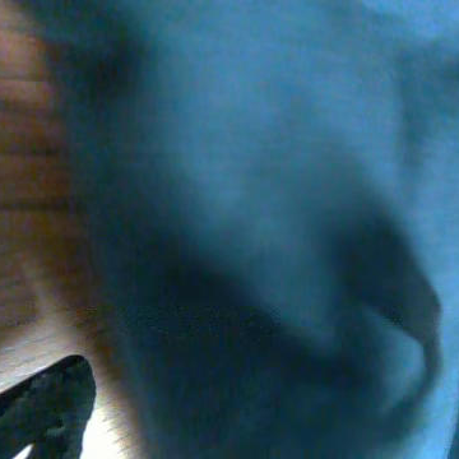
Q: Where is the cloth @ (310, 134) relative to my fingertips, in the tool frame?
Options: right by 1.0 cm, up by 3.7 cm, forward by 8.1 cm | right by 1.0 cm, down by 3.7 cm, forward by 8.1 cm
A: right by 1.0 cm, up by 3.7 cm, forward by 8.1 cm
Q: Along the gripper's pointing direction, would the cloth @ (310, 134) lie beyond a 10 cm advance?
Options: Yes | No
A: No
